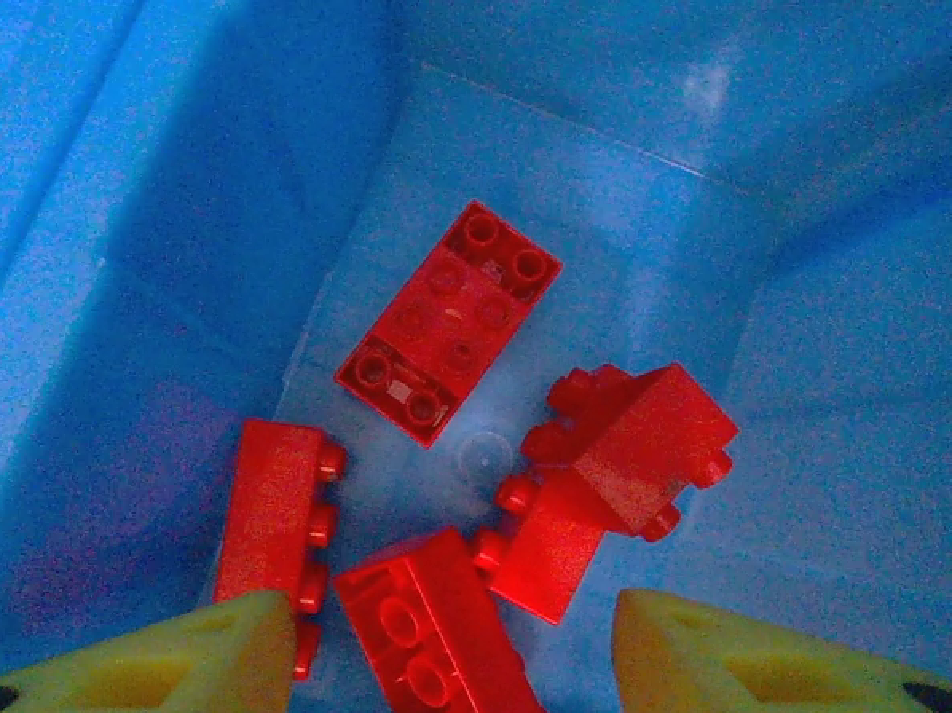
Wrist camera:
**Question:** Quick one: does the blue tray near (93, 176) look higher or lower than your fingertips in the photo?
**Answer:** Higher

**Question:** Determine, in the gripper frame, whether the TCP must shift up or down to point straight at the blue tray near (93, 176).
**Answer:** Up

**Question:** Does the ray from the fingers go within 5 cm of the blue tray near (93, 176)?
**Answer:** No

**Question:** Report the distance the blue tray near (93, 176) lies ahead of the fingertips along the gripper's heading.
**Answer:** 11 mm

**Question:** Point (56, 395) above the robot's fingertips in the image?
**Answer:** Yes

